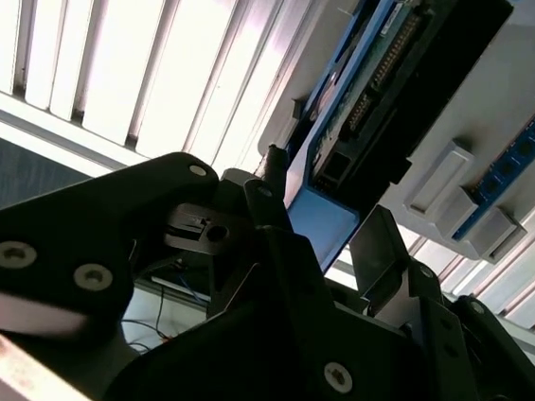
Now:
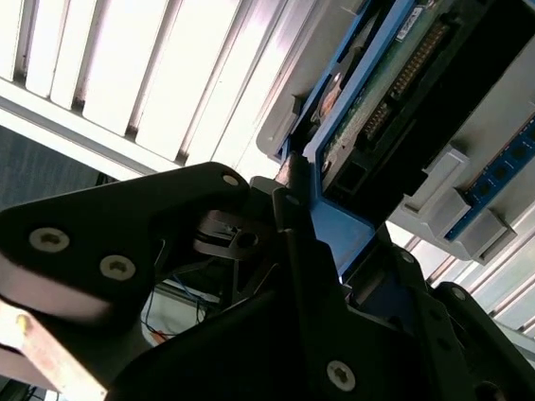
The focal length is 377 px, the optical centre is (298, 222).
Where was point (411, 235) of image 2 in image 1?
[417, 236]
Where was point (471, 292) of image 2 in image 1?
[481, 292]
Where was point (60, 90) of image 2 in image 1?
[59, 101]
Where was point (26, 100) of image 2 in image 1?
[26, 113]
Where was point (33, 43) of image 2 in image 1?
[31, 55]
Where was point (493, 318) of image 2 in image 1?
[505, 319]
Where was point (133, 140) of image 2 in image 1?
[133, 149]
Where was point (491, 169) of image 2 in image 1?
[498, 166]
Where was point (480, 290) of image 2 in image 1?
[490, 289]
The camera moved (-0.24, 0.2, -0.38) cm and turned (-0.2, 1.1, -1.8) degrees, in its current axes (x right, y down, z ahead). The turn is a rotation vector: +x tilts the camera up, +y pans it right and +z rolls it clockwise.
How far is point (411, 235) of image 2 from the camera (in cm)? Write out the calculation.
Same point in image 1: (417, 236)
Lens distortion: small
Corrected for the turn = (417, 236) rotated by (0.2, -1.1, 1.8) degrees = (409, 238)
Disparity in y = 238 - 235 = 3 px, too small to triangulate
Depth ≈ 31.3 cm
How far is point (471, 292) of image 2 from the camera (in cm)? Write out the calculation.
Same point in image 1: (481, 292)
Lens distortion: small
Corrected for the turn = (481, 292) rotated by (0.2, -1.1, 1.8) degrees = (470, 296)
Disparity in y = 296 - 292 = 4 px, too small to triangulate
Depth ≈ 34.4 cm
